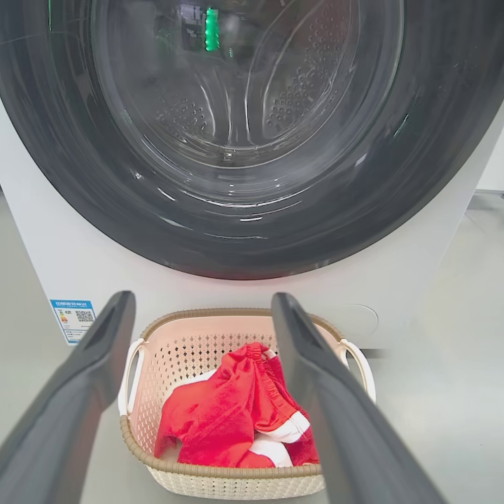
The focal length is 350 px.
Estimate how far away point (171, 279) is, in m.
0.498
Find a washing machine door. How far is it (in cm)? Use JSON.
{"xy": [252, 245], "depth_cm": 41.0}
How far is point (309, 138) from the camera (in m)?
0.395
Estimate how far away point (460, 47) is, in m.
0.278
